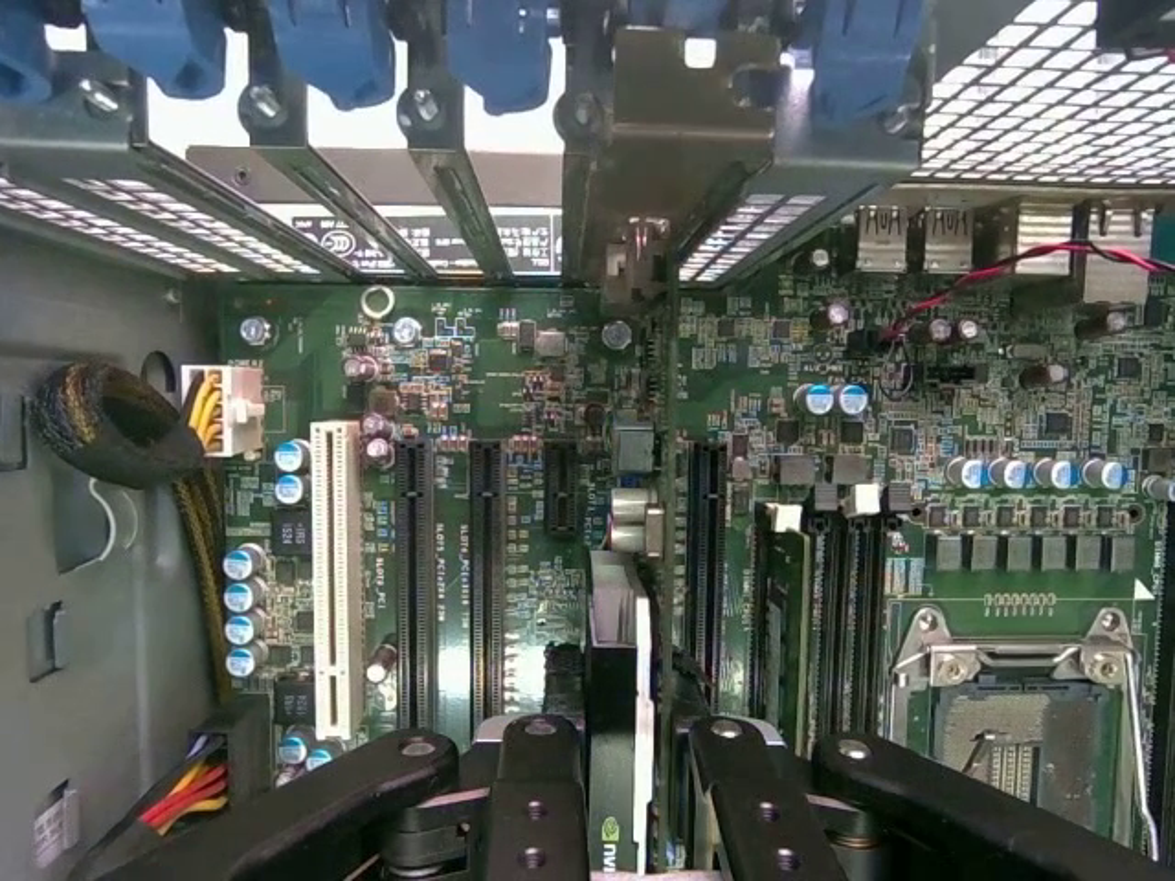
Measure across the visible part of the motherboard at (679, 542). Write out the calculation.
True span: about 27.4 cm
Edge pixels: (228, 522), (1163, 564)
Span in the image = sqrt((1163 - 228)^2 + (564 - 522)^2) = 936 px
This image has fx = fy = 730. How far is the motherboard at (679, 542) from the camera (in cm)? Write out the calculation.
Distance from the camera = focal length * true span / span in the image = 730 * 27.4 / 936 = 21.4 cm
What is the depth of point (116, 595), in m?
0.166
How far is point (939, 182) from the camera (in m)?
0.168
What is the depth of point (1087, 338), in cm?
20.5
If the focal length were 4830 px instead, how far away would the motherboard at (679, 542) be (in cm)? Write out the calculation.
Distance from the camera = focal length * true span / span in the image = 4830 * 27.4 / 936 = 141.4 cm
